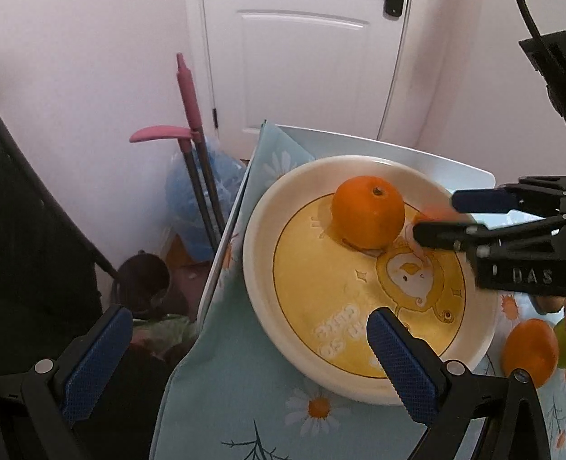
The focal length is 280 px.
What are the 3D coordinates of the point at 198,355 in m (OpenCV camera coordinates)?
(-0.047, 0.073, 0.143)

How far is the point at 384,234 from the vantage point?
190 mm

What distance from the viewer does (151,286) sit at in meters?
0.812

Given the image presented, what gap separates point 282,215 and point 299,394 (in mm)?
130

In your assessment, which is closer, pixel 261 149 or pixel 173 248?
pixel 261 149

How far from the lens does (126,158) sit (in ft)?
2.284

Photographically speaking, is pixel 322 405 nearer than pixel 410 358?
No

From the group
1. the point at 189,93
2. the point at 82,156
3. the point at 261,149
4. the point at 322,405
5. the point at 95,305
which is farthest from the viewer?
the point at 82,156

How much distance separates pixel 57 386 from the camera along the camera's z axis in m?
0.047

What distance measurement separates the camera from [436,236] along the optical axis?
0.528 feet

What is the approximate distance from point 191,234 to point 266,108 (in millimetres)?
649

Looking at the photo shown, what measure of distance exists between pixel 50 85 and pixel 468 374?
2.213ft

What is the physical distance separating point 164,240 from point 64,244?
0.737 metres

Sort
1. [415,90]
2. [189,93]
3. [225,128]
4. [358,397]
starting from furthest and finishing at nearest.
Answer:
[225,128] → [415,90] → [189,93] → [358,397]

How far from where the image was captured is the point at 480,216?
24.9cm

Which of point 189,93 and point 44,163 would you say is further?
point 44,163

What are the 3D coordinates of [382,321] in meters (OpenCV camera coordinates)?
(0.039, 0.035, 0.099)

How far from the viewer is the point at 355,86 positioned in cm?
99.7

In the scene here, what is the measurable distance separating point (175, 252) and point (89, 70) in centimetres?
74.7

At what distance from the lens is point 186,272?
0.980 metres

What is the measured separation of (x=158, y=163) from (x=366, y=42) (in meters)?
0.892

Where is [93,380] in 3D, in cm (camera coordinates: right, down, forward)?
(-5.7, 4.7, 6.2)

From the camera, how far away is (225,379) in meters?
0.152
